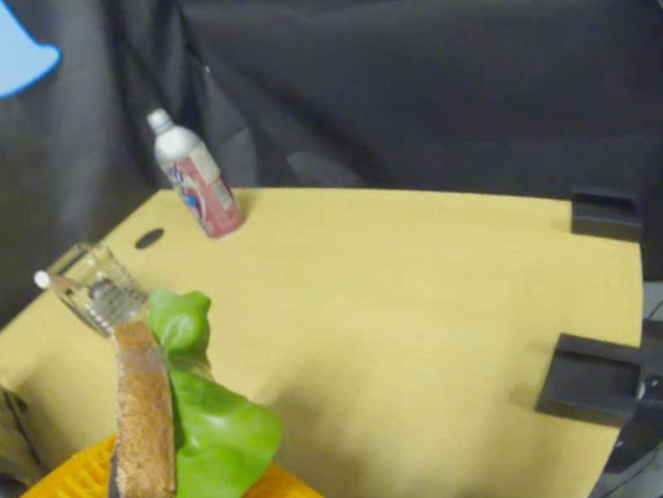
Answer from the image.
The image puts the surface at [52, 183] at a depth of 22.0 inches.
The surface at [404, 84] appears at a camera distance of 28.6 inches.
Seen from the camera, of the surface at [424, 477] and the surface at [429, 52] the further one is the surface at [429, 52].
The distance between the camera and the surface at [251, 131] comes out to 37.7 inches.
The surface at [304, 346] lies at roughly 12.9 inches from the camera.
